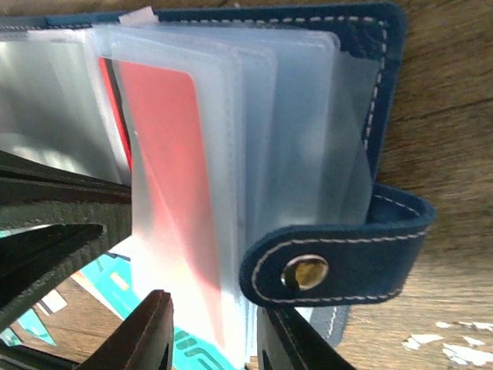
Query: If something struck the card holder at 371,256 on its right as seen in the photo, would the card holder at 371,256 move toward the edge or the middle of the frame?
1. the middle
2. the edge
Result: 1
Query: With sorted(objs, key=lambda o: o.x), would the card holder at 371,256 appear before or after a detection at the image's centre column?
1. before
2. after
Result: 2
